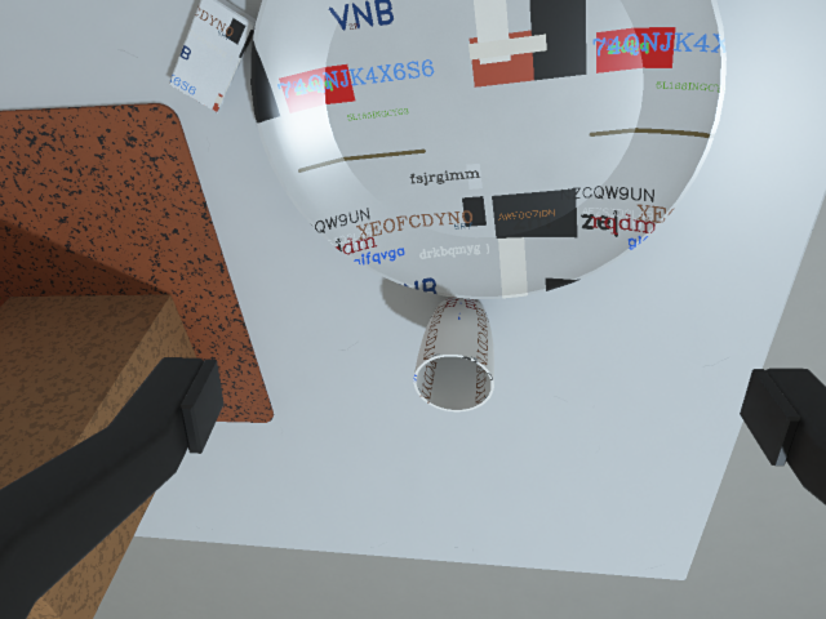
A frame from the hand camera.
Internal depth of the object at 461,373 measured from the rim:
0.06 m
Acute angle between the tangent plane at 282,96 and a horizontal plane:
24 deg
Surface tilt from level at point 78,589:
90 deg
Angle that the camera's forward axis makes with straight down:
40 deg
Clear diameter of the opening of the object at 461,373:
0.04 m
